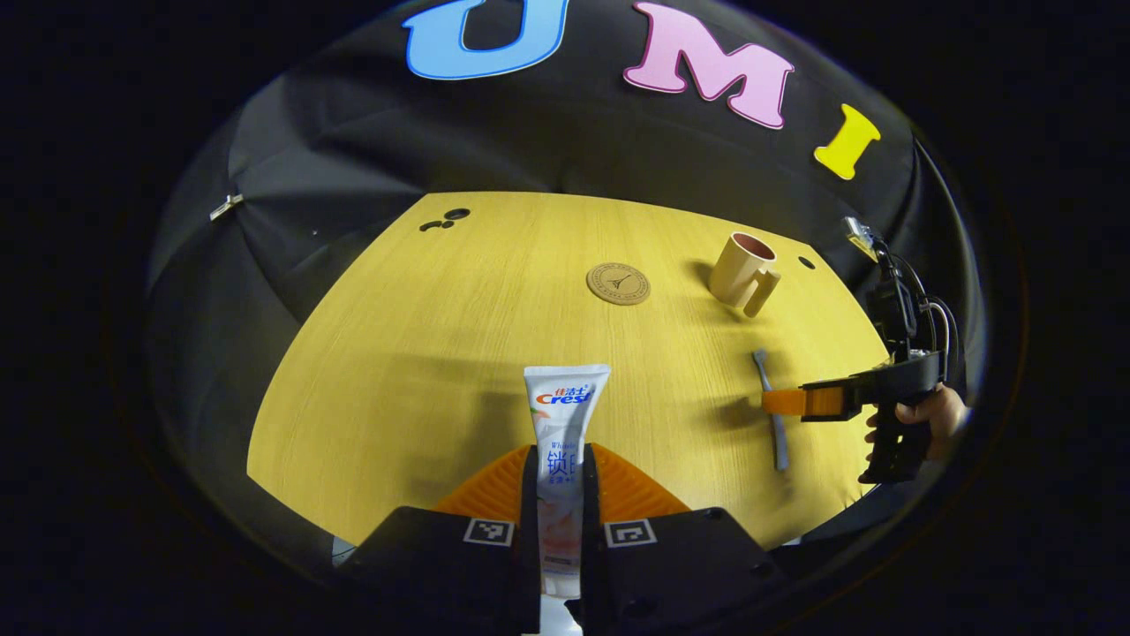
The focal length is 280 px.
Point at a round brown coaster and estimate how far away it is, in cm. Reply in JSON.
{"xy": [618, 283], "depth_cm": 38.6}
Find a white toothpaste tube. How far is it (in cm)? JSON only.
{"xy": [563, 415], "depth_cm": 13.6}
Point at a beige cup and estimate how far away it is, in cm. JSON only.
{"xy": [742, 269], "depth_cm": 33.3}
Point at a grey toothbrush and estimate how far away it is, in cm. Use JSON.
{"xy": [779, 442], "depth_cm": 22.3}
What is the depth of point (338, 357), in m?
0.25
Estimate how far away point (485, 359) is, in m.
0.28
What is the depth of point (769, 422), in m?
0.25
